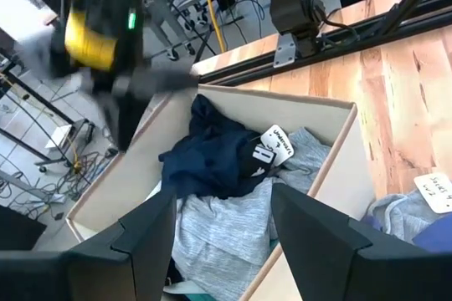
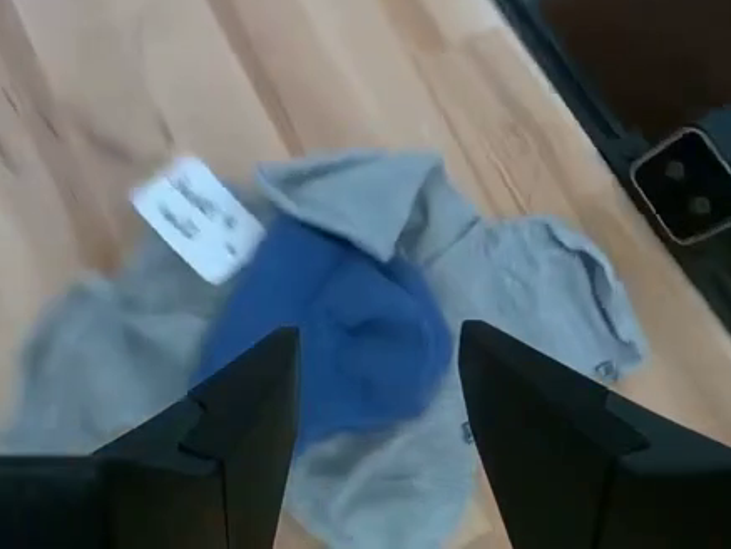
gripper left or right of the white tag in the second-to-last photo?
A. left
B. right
A. left
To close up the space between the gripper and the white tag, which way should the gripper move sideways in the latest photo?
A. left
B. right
A. left
